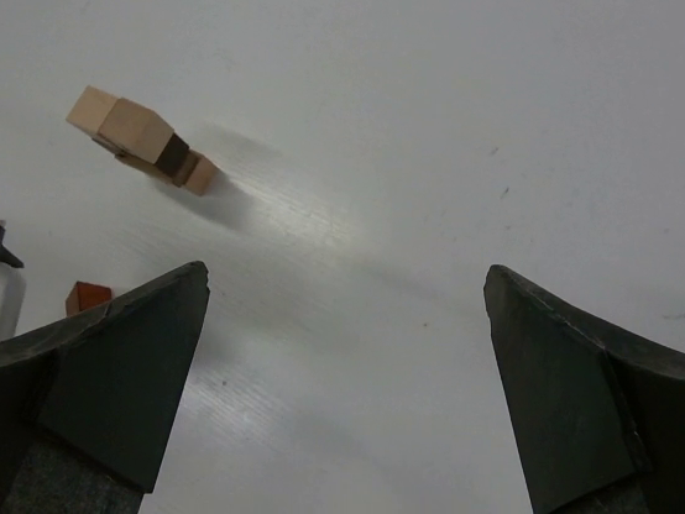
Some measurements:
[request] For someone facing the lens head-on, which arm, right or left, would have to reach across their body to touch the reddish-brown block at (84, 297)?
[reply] left
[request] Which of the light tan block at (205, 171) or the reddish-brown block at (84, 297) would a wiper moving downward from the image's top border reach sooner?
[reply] the light tan block
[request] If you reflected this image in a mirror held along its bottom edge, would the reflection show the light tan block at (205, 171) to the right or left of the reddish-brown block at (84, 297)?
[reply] right
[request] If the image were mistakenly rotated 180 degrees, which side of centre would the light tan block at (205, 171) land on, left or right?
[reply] right
